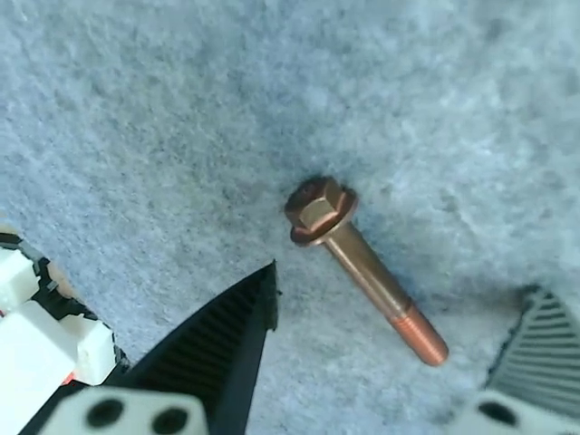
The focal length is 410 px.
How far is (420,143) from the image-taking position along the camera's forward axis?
0.302ft

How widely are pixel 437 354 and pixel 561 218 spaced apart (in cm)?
5.5

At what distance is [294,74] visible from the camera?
96 millimetres

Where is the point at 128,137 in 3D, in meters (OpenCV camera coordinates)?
(-0.052, -0.025, 0.131)

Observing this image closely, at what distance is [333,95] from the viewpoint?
3.71 inches

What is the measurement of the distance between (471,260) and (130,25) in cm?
10.7

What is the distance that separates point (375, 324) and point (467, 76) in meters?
0.081

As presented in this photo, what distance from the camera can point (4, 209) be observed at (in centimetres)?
19.4

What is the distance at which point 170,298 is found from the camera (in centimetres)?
17.6

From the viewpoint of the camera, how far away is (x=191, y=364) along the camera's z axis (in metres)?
0.091

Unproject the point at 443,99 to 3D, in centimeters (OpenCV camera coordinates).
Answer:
(3.2, -2.4, 8.5)

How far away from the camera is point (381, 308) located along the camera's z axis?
120 mm

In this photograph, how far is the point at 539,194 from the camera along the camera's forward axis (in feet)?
0.286

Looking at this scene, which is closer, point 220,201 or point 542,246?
point 542,246

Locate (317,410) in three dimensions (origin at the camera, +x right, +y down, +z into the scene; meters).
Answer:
(0.012, 0.084, 0.177)

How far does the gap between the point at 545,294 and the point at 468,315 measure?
0.021 meters

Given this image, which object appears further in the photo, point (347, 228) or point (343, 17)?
point (347, 228)

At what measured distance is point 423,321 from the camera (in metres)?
0.120

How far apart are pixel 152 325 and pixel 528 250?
0.164m

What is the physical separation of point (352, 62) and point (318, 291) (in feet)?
0.241

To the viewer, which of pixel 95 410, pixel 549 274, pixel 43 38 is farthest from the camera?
pixel 43 38

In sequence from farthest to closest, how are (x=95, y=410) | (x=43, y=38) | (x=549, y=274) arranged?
(x=43, y=38) → (x=549, y=274) → (x=95, y=410)
